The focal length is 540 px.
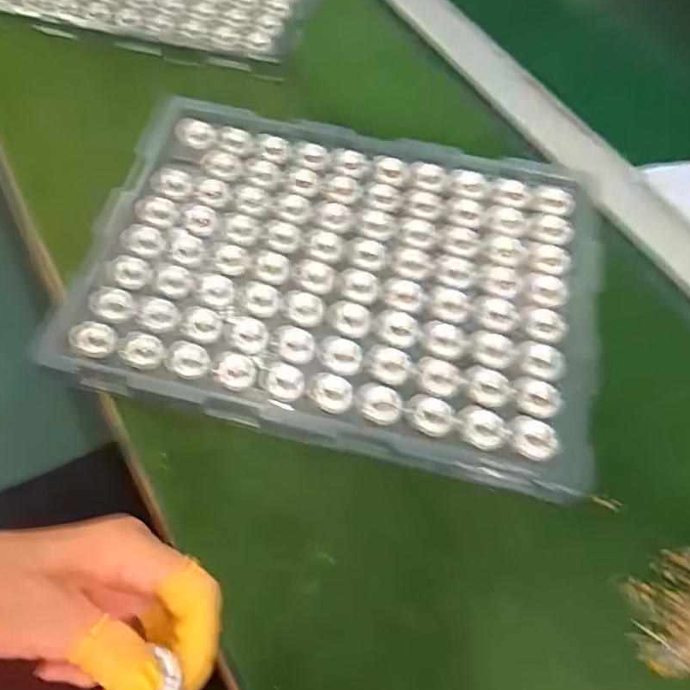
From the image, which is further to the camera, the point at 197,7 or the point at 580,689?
the point at 197,7

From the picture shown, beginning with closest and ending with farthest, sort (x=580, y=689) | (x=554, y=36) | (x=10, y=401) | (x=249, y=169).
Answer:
(x=580, y=689), (x=249, y=169), (x=554, y=36), (x=10, y=401)

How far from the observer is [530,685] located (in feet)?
0.882

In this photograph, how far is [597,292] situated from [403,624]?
25.5 cm

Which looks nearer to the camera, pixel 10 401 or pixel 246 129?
pixel 246 129

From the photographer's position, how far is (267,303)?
1.204 feet

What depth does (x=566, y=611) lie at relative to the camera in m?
0.286

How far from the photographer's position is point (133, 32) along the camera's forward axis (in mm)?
501

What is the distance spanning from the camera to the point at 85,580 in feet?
0.689

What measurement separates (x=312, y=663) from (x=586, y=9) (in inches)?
46.76

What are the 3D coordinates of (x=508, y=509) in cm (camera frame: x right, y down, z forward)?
(9.4, 9.7, 30.9)

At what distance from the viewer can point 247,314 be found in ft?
1.188

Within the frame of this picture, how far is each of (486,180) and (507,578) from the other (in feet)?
0.950

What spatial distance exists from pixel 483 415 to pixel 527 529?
0.071 m

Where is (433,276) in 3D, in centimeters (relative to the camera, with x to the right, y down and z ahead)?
(6.0, -4.5, 38.3)

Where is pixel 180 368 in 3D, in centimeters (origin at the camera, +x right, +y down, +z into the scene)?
(-10.6, 1.7, 33.8)

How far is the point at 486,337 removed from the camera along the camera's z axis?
36.2cm

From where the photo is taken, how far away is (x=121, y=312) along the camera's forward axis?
1.166 ft

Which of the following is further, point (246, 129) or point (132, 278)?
point (246, 129)

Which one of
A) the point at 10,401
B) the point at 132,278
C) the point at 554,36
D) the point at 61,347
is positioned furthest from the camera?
the point at 10,401

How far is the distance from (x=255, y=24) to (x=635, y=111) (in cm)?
99.5

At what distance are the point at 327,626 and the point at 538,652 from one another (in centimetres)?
11.2

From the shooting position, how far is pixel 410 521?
30.4 centimetres
